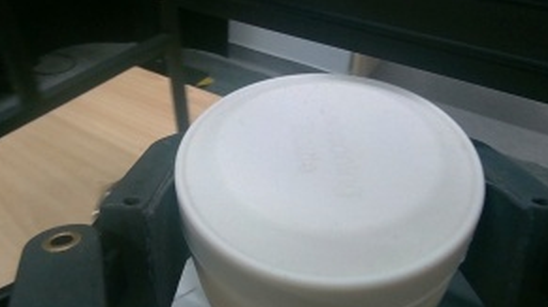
Question: How far should the jaws open to grab the white lid located at (x=330, y=176)? Round it. Answer in a sentence.
Answer: My estimate is 6 cm.

Question: Depth to the white lid located at (x=330, y=176), please. Round it. Answer in a sentence.
Answer: It's 8 cm away.

